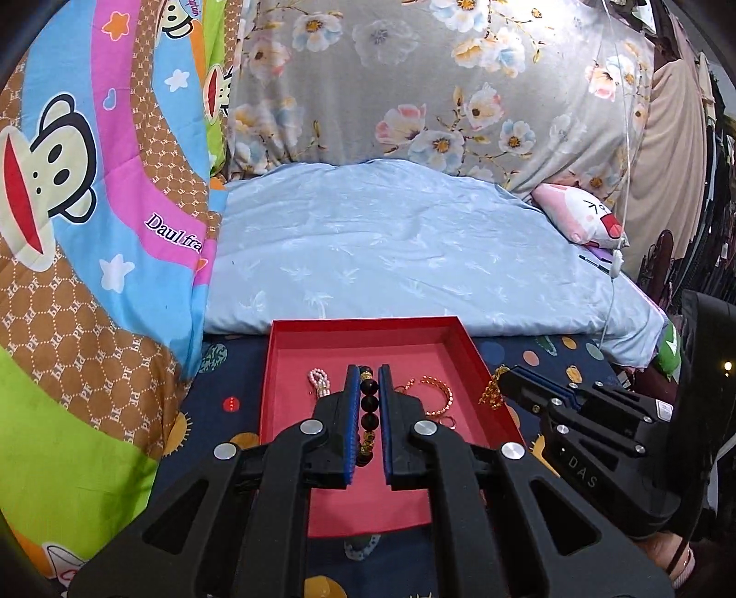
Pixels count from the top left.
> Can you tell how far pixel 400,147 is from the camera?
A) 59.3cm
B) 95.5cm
B)
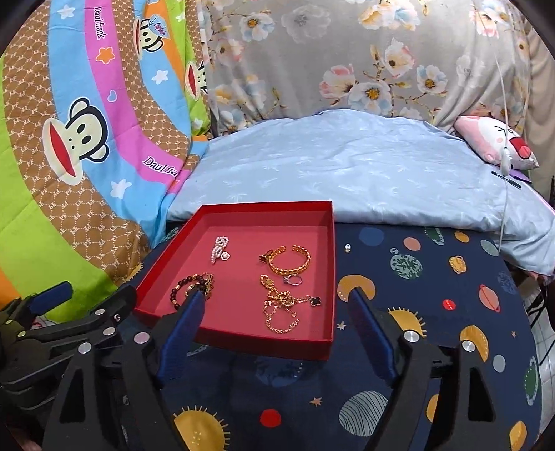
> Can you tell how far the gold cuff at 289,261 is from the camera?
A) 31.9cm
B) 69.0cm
A)
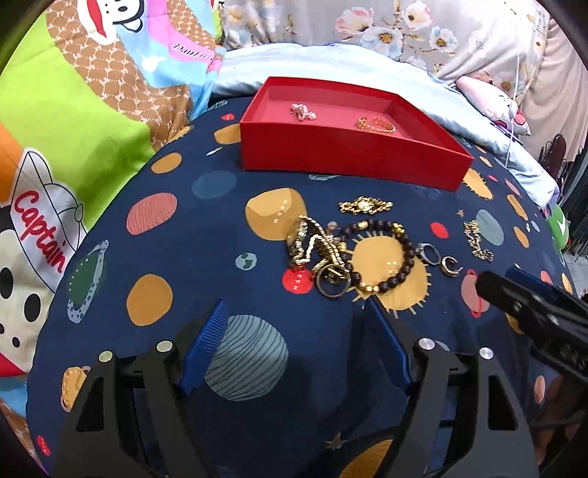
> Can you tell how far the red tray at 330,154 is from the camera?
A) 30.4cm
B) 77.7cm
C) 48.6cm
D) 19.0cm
D)
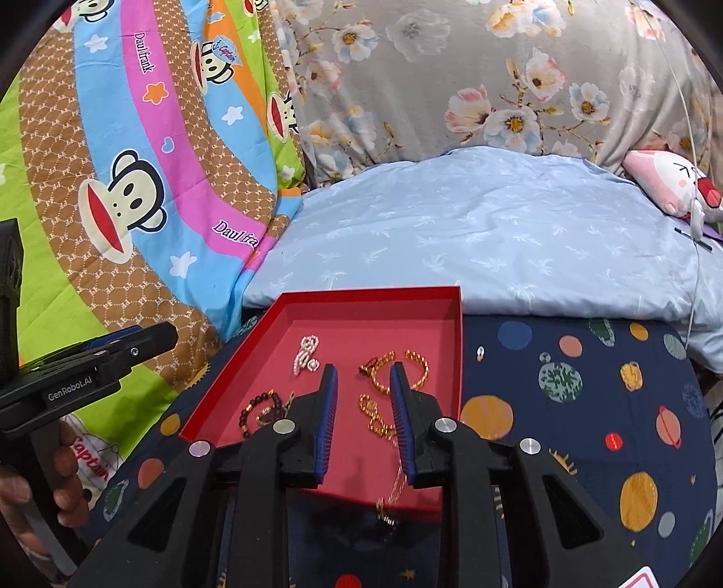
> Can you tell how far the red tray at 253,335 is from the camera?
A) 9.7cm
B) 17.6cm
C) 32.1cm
C)
